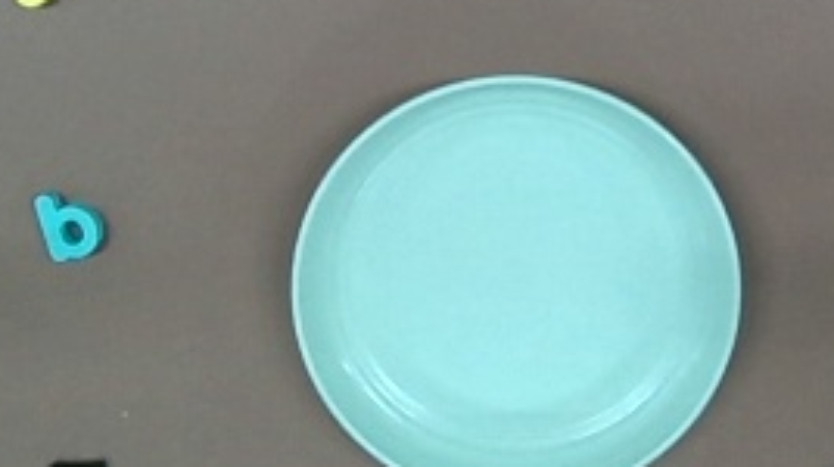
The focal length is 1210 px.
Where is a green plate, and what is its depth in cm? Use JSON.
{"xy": [515, 287], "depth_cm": 55.3}
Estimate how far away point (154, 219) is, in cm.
55.1
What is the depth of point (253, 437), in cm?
56.7
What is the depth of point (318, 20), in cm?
53.7
